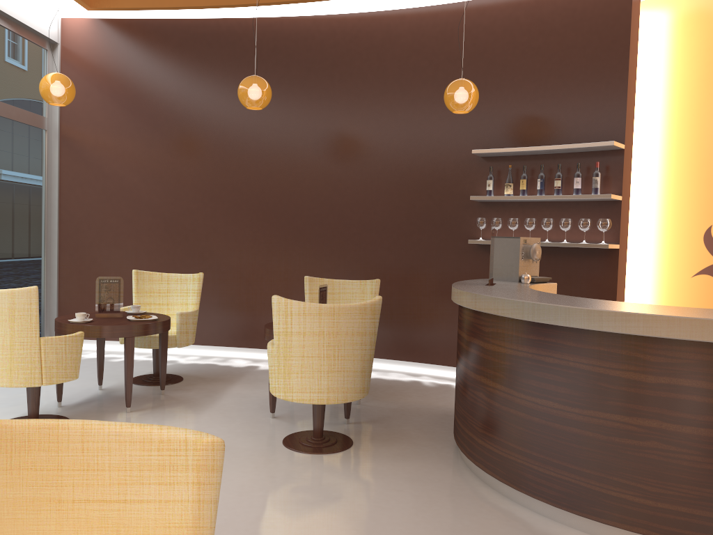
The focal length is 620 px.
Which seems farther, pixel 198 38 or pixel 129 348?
pixel 198 38

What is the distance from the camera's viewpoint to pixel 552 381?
308cm

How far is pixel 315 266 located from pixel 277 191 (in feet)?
3.08

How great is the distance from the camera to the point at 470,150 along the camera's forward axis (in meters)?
6.21

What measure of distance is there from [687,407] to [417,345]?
154 inches

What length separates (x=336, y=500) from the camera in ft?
10.7

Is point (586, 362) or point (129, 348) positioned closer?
point (586, 362)

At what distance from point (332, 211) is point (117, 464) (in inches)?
220

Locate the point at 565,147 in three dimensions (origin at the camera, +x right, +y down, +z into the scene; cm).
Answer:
(184, -106, 546)

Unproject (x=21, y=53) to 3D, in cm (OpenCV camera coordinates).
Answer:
(-354, -225, 652)

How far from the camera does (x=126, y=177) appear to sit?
711cm

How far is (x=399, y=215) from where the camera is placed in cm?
654

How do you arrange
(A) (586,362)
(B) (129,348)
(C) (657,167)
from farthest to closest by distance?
(C) (657,167), (B) (129,348), (A) (586,362)

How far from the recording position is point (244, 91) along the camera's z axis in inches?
209

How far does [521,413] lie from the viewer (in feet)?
10.6

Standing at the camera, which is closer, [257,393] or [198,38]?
[257,393]

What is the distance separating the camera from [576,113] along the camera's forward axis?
5.64m

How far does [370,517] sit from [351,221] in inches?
159

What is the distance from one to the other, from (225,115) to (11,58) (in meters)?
2.21

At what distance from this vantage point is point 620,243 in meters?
5.41

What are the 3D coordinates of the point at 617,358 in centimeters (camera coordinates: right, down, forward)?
(121, 42, 285)

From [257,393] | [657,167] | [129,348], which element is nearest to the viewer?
[129,348]

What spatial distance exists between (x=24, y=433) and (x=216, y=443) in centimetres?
46
